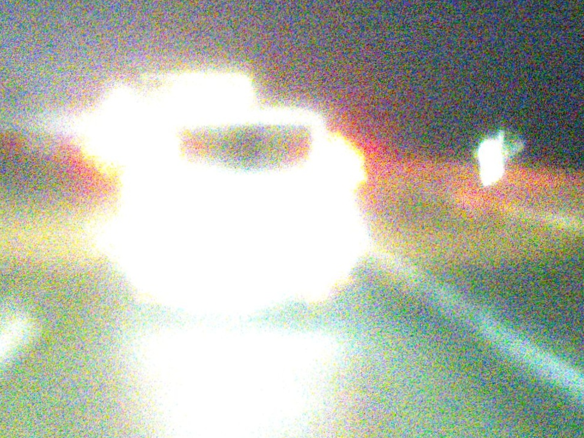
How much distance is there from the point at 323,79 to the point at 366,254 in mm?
1374

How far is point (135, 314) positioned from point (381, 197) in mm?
2098

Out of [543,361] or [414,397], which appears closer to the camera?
[414,397]

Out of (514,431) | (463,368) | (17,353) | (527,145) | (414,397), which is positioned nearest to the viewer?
(514,431)

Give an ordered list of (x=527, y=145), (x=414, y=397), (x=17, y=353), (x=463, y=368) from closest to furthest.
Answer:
(x=414, y=397) < (x=463, y=368) < (x=17, y=353) < (x=527, y=145)

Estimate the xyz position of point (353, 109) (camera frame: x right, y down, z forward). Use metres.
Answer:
(0.48, -0.84, 16.10)

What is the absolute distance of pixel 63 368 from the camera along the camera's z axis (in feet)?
45.6

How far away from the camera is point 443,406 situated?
12096mm

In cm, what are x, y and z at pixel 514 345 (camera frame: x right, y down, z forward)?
(174, 98, 1646)

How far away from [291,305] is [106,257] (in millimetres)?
1463

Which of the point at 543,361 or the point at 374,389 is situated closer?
the point at 374,389

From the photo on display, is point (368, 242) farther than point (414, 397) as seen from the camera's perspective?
Yes

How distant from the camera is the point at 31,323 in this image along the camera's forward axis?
55.9ft

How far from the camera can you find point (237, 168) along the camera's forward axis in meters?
15.8

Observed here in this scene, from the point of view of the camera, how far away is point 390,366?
48.1 ft

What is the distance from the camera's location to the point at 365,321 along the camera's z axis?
51.8 feet

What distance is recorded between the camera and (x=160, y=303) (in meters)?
15.7

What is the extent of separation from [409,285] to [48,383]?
3617mm

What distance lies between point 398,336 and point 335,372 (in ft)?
1.81

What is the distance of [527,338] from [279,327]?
2023 millimetres

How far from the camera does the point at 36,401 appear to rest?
11.7 metres

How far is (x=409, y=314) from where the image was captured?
15698 mm

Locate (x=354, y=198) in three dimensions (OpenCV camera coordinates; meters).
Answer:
(0.47, -0.16, 15.92)
